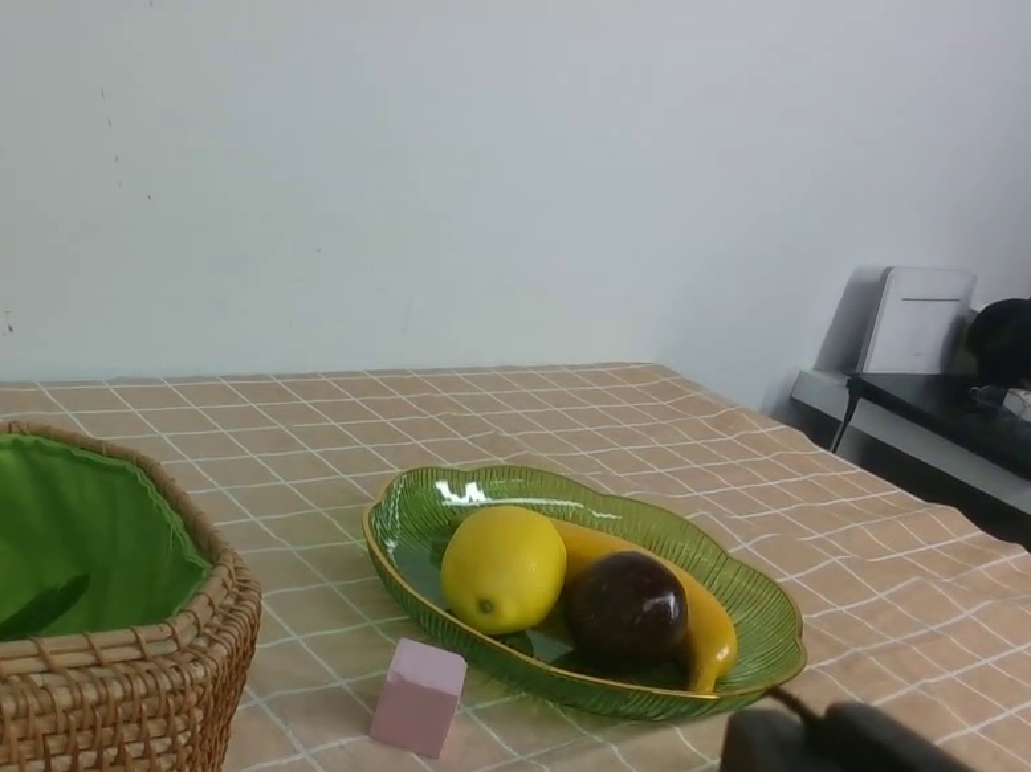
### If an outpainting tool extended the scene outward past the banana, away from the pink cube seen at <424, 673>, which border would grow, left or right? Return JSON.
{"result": "right"}

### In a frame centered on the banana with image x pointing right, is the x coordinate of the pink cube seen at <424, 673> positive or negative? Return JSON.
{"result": "negative"}

